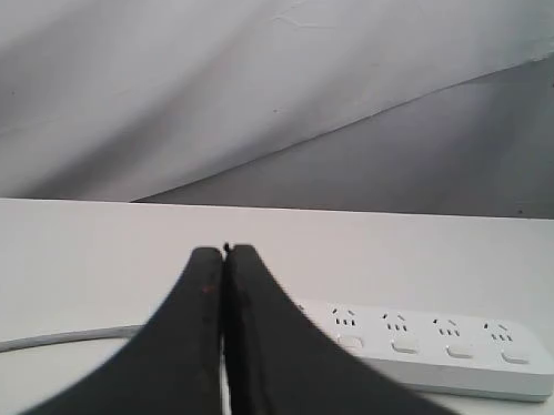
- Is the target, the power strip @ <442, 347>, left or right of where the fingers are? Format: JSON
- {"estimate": "right"}
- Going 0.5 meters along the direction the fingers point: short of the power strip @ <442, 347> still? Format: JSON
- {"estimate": false}
